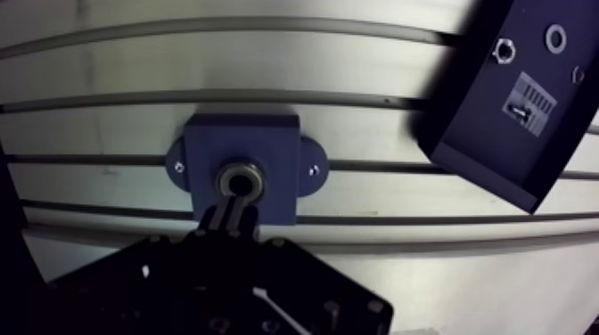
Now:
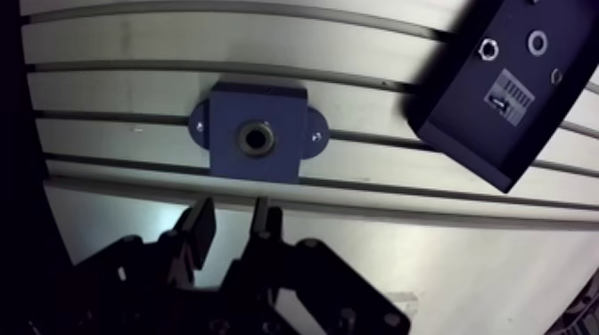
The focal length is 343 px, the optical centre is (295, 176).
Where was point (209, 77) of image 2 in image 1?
[185, 109]
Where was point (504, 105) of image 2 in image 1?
[525, 114]
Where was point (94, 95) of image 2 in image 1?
[64, 136]
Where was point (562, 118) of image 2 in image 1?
[589, 123]
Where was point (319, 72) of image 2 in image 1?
[311, 94]
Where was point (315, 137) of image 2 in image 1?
[312, 171]
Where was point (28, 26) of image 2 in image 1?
out of view
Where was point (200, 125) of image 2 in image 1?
[178, 164]
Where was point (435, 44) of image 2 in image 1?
[442, 49]
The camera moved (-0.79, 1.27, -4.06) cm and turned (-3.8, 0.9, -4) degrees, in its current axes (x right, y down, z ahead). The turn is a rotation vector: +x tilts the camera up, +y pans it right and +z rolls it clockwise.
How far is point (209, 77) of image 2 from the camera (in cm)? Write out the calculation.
Match in image 1: (185, 109)
Lens distortion: too large to triangulate
Depth by eye ≈ 26.4 cm
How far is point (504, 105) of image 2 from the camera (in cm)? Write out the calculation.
Match in image 1: (525, 114)
Lens distortion: too large to triangulate
Depth by eye ≈ 25.6 cm
